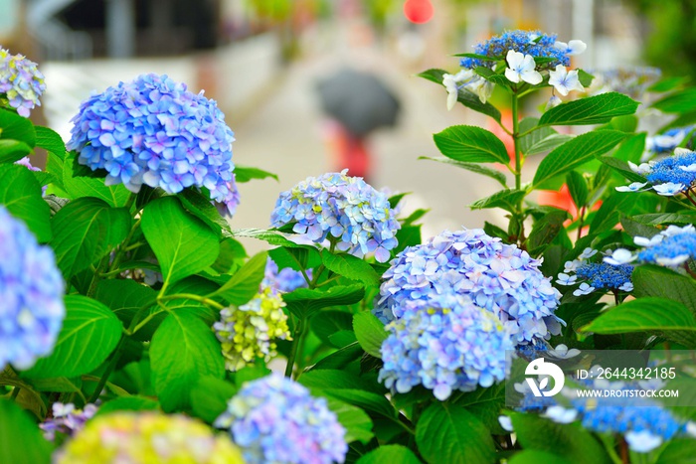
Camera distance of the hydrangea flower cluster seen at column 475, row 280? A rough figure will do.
About 1.4 metres.
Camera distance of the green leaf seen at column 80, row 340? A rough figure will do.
About 1.2 metres.
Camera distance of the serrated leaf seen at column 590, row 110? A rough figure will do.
About 1.5 metres.
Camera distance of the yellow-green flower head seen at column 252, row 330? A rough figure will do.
About 1.3 metres.
